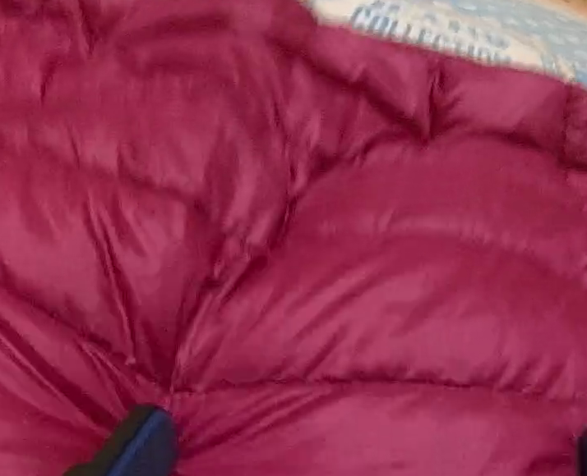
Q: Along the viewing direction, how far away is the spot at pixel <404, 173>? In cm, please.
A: 16.1
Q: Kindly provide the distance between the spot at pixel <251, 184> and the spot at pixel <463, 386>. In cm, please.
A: 7.9
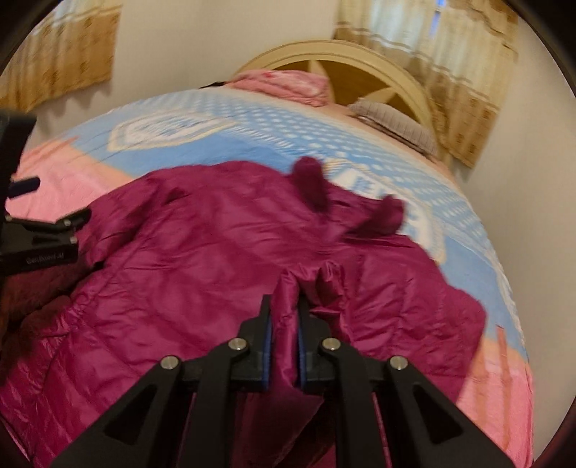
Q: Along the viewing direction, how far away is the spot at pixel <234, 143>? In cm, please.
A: 46.9
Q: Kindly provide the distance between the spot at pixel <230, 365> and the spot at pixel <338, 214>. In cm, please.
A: 26.8
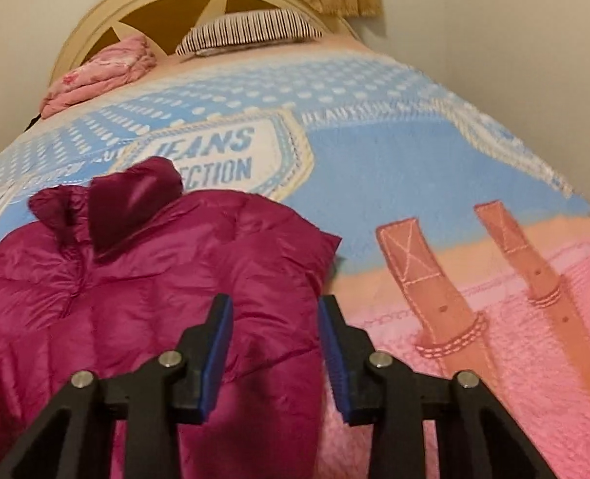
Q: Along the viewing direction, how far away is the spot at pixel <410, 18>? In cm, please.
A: 132.2
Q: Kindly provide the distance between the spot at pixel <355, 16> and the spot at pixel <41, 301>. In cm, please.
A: 182.2
